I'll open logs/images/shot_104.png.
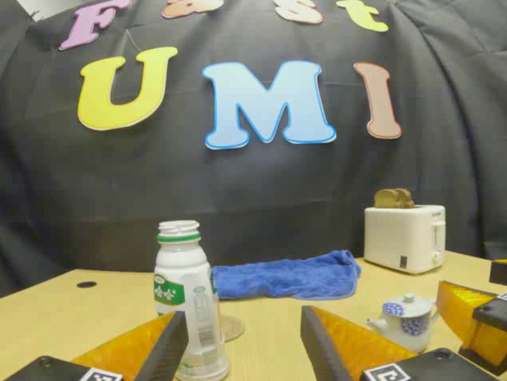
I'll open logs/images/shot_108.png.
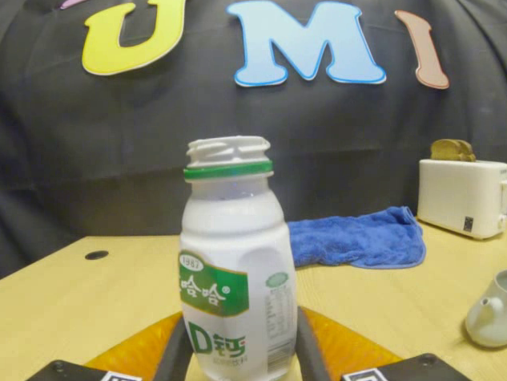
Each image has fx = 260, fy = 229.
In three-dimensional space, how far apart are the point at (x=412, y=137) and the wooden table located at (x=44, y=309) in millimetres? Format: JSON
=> {"estimate_mm": 863}
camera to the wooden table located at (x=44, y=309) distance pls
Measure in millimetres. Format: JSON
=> {"estimate_mm": 238}
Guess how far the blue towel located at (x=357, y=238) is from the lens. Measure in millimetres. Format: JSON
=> {"estimate_mm": 421}
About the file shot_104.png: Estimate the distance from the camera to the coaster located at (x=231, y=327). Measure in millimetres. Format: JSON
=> {"estimate_mm": 330}
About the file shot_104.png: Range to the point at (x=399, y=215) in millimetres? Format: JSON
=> {"estimate_mm": 554}
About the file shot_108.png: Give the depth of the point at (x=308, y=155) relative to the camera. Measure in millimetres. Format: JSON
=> {"estimate_mm": 561}
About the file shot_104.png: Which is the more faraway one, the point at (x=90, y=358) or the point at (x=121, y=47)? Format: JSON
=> {"estimate": "point at (x=121, y=47)"}
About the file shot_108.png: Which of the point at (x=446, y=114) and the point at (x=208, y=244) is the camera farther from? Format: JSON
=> {"estimate": "point at (x=446, y=114)"}
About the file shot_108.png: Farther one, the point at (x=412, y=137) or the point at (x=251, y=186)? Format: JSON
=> {"estimate": "point at (x=412, y=137)"}
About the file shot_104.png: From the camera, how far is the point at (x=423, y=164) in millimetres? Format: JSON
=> {"estimate_mm": 750}
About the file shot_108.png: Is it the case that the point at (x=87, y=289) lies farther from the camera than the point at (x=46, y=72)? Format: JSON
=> {"estimate": false}
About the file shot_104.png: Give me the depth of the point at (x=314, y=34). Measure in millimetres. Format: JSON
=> {"estimate_mm": 740}
